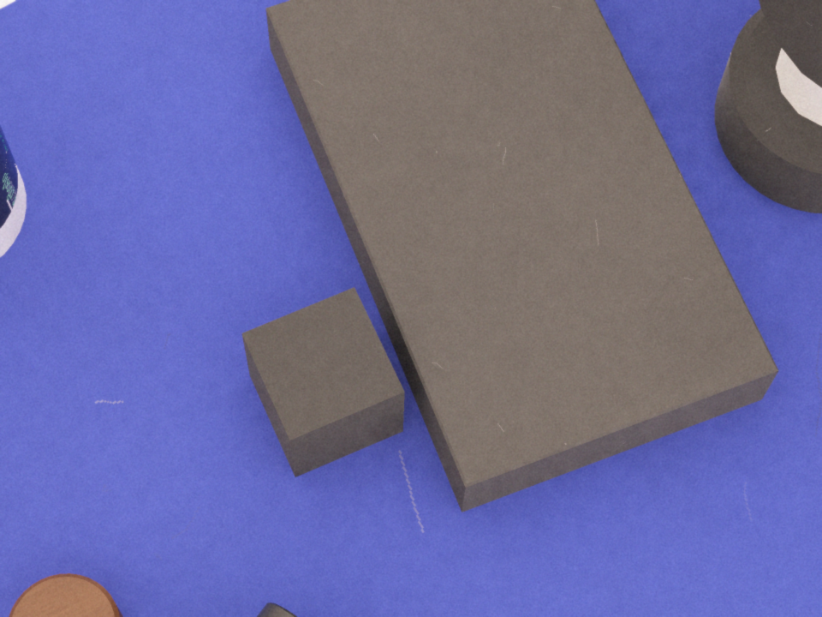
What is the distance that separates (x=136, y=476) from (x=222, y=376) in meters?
0.04

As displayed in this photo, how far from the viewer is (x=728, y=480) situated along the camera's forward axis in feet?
1.84

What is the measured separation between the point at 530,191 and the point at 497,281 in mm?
32

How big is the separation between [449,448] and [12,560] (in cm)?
13.6

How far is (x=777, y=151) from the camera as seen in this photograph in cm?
56.9

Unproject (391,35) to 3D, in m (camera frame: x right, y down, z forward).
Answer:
(-0.006, -0.088, 0.587)

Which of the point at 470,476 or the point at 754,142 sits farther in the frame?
the point at 754,142

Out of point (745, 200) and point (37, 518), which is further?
point (745, 200)

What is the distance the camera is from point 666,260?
559 mm

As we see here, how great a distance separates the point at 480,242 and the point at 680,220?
63mm

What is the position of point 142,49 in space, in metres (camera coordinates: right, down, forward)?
(-0.091, -0.088, 0.616)

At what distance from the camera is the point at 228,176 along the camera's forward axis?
59.8cm

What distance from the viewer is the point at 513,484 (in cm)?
54.8

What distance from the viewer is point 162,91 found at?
61.0 cm

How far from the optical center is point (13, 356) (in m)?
0.57

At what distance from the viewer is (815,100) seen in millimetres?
560
